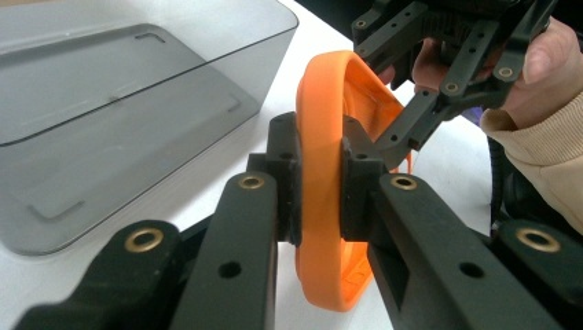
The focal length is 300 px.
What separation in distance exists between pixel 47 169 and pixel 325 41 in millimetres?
430

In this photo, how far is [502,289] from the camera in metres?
0.046

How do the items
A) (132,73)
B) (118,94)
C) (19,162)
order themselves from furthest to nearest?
(132,73), (118,94), (19,162)

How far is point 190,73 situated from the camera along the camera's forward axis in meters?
0.153

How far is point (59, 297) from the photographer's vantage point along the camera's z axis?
0.156m

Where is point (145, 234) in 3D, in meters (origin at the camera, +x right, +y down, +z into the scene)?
(-0.030, 0.015, 0.061)

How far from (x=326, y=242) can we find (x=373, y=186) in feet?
0.079

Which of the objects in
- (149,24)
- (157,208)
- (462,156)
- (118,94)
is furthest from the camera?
(462,156)

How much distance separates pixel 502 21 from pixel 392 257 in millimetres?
161

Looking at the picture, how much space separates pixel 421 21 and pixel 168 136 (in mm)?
169

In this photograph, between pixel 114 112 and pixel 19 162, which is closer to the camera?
pixel 19 162

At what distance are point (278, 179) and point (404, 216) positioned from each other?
0.117 feet

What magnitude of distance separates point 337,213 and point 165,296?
5.4 centimetres

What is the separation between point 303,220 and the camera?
0.311 feet

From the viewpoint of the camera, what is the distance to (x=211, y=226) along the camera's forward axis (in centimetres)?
6.2

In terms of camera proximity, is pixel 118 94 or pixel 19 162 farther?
pixel 118 94

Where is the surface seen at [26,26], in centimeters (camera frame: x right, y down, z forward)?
(-22.7, -11.9, 25.6)

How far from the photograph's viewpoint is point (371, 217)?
8.4 cm

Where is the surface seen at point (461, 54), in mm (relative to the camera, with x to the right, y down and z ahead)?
(89, -57, 154)

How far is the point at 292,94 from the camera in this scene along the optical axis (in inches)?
13.58

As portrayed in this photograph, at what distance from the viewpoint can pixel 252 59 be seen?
203 millimetres

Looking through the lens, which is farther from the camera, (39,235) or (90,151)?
(39,235)

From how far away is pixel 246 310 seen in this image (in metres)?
0.044
